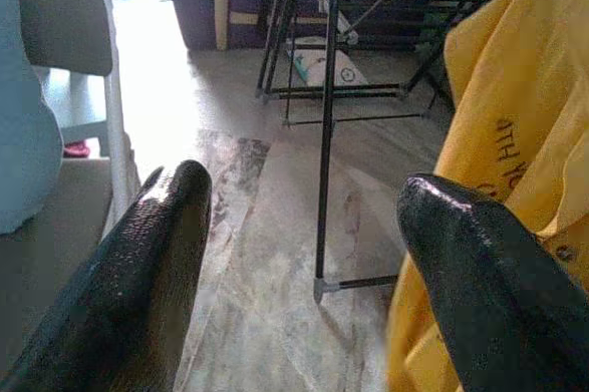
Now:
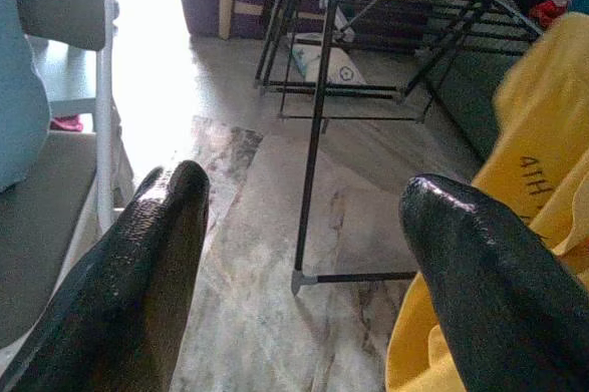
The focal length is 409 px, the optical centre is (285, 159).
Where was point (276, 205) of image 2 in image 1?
[290, 213]
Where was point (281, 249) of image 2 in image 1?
[299, 257]
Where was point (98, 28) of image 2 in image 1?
[104, 49]
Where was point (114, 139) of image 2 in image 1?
[128, 163]
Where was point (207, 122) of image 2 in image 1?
[213, 135]
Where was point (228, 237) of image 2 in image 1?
[245, 249]
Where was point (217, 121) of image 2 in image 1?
[222, 133]
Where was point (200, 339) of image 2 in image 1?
[226, 356]
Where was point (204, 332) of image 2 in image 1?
[230, 349]
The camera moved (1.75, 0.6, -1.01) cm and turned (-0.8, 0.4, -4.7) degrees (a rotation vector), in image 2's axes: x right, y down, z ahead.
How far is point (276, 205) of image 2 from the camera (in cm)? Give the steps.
In image 1: (290, 213)
Lens distortion: small
Without the rotation = (290, 213) rotated by (0.8, -0.4, 4.7) degrees = (283, 207)
Shift in x = 283 - 276 = 7 px, too small to triangulate
Depth by eye ≈ 106.2 cm
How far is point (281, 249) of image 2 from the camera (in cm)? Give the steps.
In image 1: (299, 257)
Lens distortion: small
Without the rotation = (299, 257) rotated by (0.8, -0.4, 4.7) degrees = (288, 252)
Shift in x = 288 - 281 = 7 px, too small to triangulate
Depth by eye ≈ 96.3 cm
